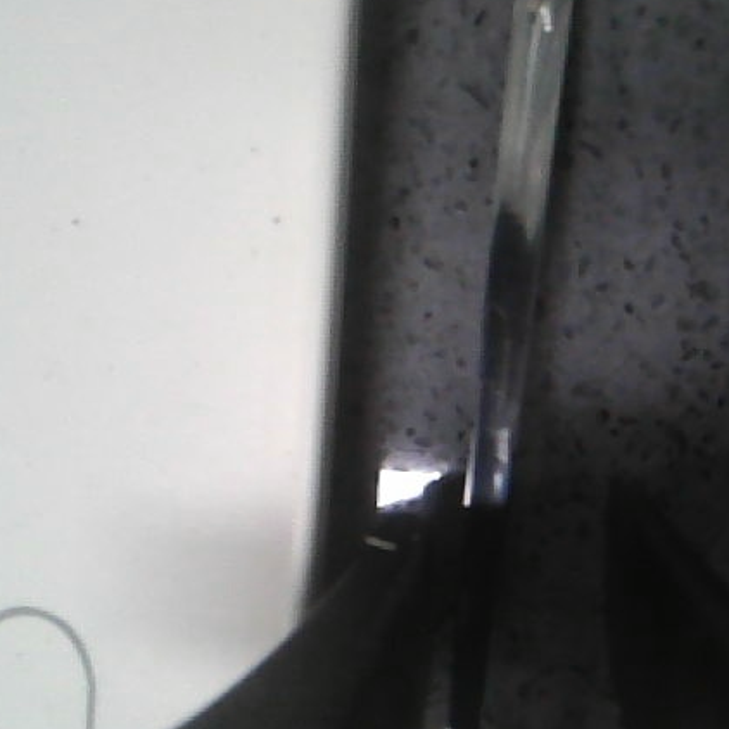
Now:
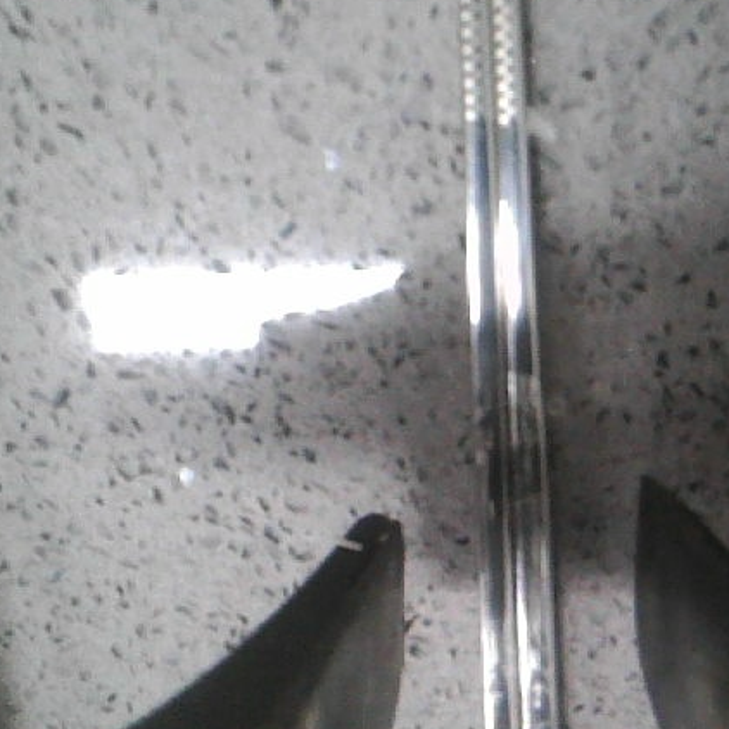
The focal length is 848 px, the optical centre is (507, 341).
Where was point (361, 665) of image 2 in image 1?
on the gripper
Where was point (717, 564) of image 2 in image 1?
on the gripper
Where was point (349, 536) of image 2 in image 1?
on the gripper
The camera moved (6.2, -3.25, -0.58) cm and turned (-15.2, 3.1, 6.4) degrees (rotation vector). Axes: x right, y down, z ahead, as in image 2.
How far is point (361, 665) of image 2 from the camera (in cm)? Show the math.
In image 1: it moves with the camera, so can't triangulate
Estimated depth ≈ 9.0 cm
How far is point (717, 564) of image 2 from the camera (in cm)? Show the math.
In image 1: it moves with the camera, so can't triangulate
Estimated depth ≈ 9.5 cm
